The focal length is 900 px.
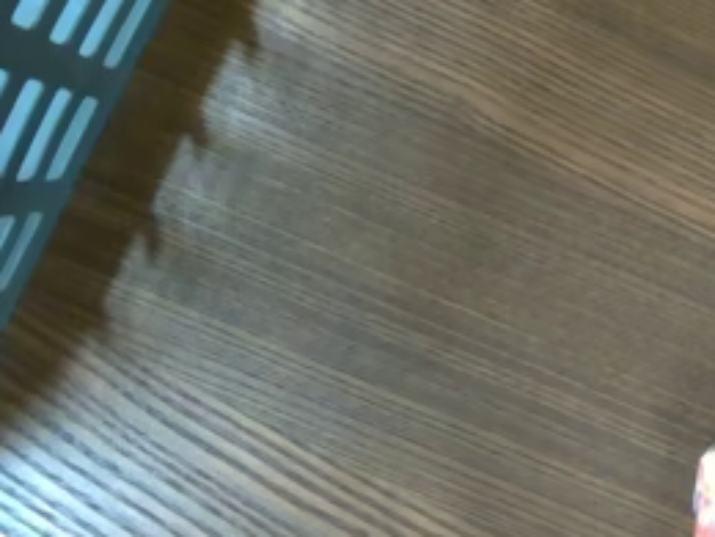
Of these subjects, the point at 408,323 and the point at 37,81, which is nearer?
the point at 37,81

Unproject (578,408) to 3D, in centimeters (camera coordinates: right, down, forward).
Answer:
(7.4, 4.6, 29.7)

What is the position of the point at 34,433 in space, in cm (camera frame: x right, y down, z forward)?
(-11.0, 5.6, 32.0)

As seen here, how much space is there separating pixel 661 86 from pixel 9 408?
248mm

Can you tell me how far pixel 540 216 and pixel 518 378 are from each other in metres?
0.055

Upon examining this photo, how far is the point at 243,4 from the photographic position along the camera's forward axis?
306 mm

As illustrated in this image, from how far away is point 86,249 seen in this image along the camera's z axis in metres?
0.315

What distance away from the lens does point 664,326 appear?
0.960 ft

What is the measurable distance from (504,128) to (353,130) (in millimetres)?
51

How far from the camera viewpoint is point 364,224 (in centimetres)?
30.3

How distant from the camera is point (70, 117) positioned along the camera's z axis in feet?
0.885

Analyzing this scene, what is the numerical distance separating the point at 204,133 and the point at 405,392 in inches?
4.38

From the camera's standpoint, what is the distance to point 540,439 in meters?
0.299

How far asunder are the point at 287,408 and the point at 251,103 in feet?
0.342

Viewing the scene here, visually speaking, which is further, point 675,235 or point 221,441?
point 221,441

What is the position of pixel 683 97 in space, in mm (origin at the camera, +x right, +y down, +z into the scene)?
(110, -57, 289)

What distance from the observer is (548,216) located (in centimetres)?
29.6

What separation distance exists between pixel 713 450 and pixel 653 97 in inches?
4.51

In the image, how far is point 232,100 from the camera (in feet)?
1.008

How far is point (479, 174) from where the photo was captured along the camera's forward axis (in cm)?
29.8

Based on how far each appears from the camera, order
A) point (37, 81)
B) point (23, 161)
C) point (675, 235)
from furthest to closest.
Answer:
1. point (675, 235)
2. point (23, 161)
3. point (37, 81)

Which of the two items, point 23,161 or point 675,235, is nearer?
point 23,161

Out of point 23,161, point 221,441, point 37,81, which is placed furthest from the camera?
point 221,441
